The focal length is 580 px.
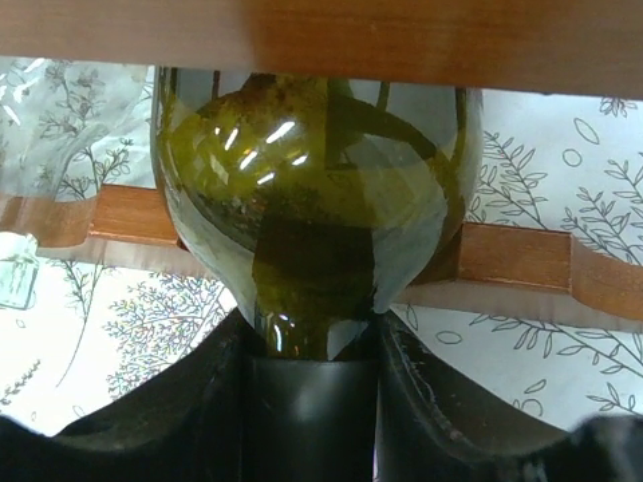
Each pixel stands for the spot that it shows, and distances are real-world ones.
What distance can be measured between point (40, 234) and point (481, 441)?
0.148 m

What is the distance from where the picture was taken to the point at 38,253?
176 millimetres

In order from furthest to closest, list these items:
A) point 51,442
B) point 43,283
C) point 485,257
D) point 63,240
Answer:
point 43,283, point 63,240, point 485,257, point 51,442

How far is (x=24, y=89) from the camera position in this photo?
175 millimetres

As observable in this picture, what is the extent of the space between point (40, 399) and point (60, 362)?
13 mm

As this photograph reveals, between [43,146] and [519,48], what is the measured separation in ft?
0.532

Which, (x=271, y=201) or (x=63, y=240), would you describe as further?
(x=63, y=240)

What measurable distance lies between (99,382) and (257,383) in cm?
8.8

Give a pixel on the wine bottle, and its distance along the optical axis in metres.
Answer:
[312,210], 0.104 metres

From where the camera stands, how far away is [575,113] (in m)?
0.195

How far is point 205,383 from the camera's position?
0.094 metres

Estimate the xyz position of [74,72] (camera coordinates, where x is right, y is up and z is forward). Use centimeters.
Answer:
(-8.6, 5.8, 20.1)

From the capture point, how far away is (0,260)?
0.161 m

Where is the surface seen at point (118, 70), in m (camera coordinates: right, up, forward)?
(-0.076, 0.063, 0.215)

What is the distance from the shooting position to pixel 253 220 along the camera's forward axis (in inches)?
4.19

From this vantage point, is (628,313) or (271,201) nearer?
(271,201)

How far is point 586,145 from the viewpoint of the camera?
191mm

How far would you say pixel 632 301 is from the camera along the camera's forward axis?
15.1 centimetres
